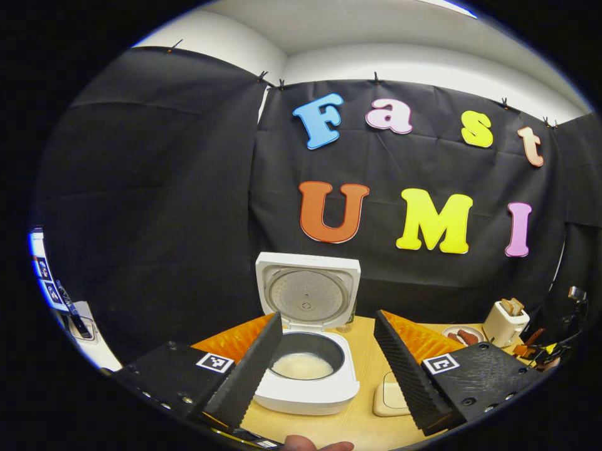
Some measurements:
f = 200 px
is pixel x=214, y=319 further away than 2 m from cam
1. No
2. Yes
1

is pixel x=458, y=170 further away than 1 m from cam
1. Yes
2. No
2

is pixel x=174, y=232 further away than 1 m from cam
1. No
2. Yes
1

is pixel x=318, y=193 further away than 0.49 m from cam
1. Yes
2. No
1

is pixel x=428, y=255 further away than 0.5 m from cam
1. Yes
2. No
1

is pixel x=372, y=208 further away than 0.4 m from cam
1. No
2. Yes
2

